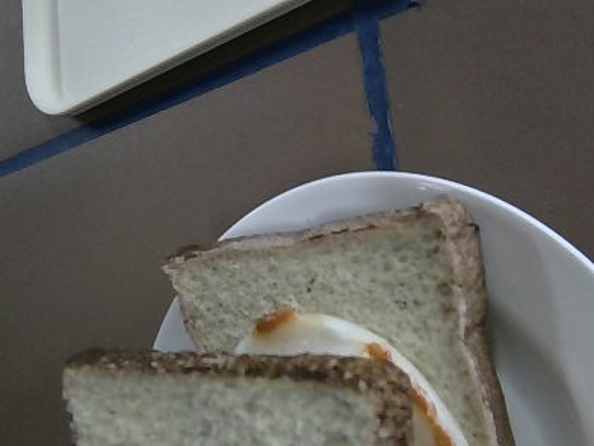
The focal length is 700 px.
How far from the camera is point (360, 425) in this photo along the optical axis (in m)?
0.139

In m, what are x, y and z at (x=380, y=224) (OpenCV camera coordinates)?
(0.024, 0.000, 0.199)

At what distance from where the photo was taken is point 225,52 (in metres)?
0.316

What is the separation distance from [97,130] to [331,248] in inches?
7.93

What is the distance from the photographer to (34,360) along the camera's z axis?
374 mm

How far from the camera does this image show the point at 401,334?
20.0 centimetres

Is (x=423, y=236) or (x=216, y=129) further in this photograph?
(x=216, y=129)

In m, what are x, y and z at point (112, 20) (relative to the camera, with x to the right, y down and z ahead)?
(-0.097, -0.107, 0.369)

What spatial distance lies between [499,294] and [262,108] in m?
0.142

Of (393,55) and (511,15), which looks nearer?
(511,15)

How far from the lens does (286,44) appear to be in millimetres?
295

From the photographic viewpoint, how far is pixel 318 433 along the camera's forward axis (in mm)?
141

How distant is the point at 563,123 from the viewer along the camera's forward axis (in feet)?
0.725

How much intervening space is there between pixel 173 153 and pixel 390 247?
0.531 ft

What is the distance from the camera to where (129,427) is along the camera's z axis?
15.6 centimetres

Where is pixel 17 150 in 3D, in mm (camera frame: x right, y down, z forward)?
(-163, -42, 408)

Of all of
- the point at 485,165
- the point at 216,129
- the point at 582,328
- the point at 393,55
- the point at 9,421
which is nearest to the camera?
the point at 582,328

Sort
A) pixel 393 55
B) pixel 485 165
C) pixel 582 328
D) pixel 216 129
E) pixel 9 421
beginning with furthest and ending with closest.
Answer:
pixel 9 421, pixel 216 129, pixel 393 55, pixel 485 165, pixel 582 328

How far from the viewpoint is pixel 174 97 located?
33.3 centimetres

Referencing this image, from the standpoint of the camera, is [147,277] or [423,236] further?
[147,277]

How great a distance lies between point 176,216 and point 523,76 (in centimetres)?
16.7

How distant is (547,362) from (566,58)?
98 mm

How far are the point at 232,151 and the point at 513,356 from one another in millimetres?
156
